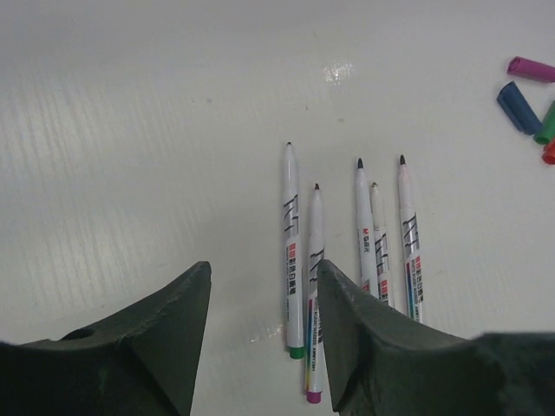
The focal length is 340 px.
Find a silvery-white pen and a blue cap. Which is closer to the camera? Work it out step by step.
Silvery-white pen: pixel (291, 212), depth ≈ 20.7 cm
Blue cap: pixel (512, 100), depth ≈ 24.3 cm
Depths: 20.7 < 24.3
Answer: silvery-white pen
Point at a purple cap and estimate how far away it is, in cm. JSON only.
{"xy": [521, 67], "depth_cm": 24.4}
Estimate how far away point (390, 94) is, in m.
0.228
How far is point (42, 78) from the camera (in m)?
0.180
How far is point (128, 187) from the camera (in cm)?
18.8
